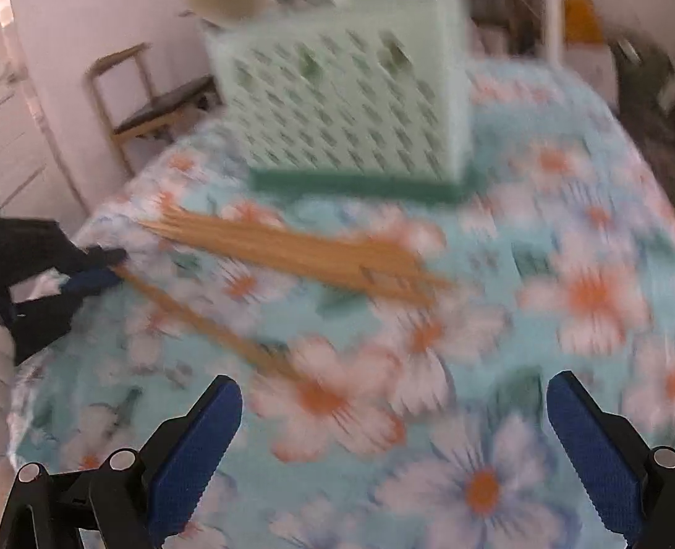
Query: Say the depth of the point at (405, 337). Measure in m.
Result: That's 0.172 m.
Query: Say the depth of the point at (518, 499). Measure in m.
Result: That's 0.106 m.
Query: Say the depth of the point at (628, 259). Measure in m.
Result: That's 0.162 m.
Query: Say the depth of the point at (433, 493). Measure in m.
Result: That's 0.117 m.
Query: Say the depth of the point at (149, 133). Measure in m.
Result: That's 1.510 m.
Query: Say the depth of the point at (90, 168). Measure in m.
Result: That's 1.364 m.
